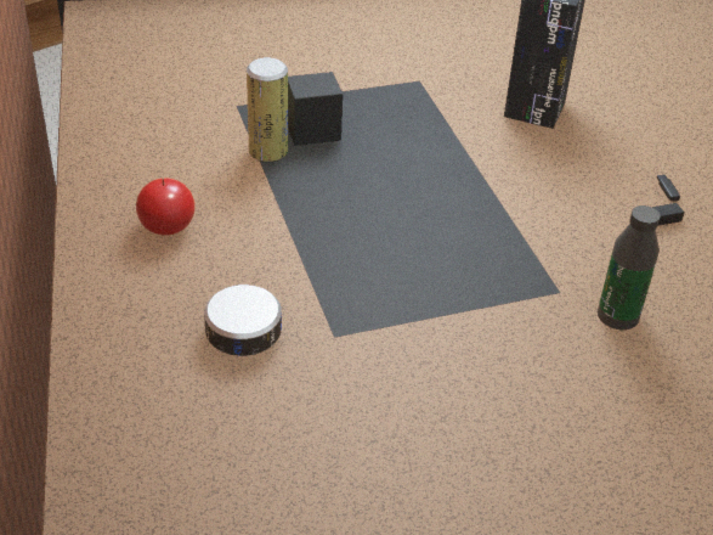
estimated depth of the can near (x=267, y=110)	1.4 m
point (x=335, y=122) depth from viewpoint	1.5 m
estimated 3D distance, the bottle near (x=631, y=270) to the can near (x=267, y=110)	0.5 m
